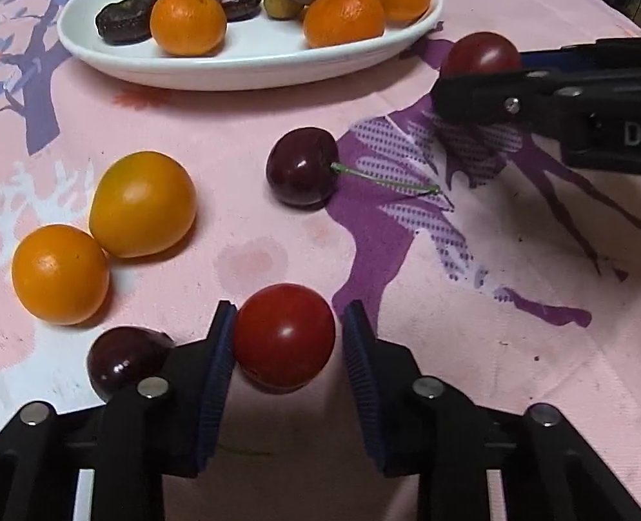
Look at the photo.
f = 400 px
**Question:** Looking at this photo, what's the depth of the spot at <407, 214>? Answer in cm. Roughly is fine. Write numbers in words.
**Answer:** Fifteen centimetres

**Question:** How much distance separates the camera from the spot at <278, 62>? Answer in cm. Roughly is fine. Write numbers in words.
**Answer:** Fourteen centimetres

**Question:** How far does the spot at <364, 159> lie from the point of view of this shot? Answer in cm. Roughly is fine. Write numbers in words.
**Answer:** Sixteen centimetres

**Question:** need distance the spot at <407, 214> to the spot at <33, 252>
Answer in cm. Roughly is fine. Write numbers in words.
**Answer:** Fourteen centimetres

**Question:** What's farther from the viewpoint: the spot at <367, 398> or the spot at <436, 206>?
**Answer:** The spot at <436, 206>

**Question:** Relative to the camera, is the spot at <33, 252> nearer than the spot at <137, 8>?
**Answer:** Yes

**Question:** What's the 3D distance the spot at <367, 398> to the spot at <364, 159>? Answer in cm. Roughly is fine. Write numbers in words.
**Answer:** Eleven centimetres

